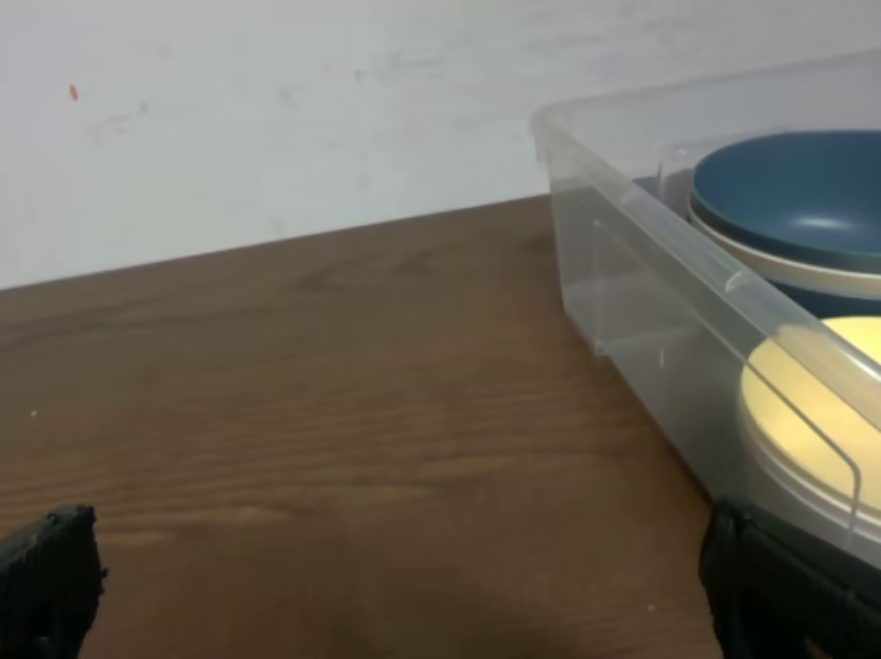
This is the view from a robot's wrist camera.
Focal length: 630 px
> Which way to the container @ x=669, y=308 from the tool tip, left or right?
right
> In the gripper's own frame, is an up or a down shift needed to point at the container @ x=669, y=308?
down
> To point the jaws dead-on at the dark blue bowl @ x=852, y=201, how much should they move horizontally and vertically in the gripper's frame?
right: 29.2 cm, down: 3.9 cm
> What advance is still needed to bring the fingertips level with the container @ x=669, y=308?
approx. 17.2 cm
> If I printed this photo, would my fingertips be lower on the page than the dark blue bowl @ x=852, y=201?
yes
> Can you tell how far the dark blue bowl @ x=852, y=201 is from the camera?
approx. 39.3 cm
